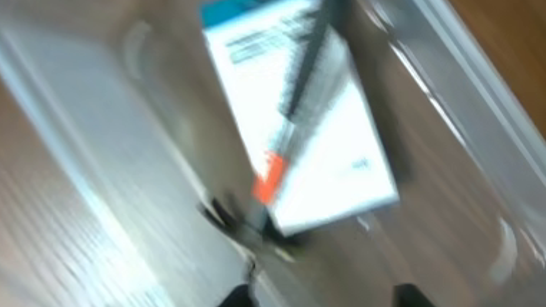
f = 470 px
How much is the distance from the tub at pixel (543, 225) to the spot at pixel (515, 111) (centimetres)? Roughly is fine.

8 centimetres

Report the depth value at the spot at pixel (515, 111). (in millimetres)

282 millimetres

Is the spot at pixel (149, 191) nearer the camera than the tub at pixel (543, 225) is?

no

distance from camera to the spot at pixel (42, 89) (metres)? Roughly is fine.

0.34 metres

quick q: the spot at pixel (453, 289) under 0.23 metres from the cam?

no

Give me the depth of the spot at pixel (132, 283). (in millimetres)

337 millimetres

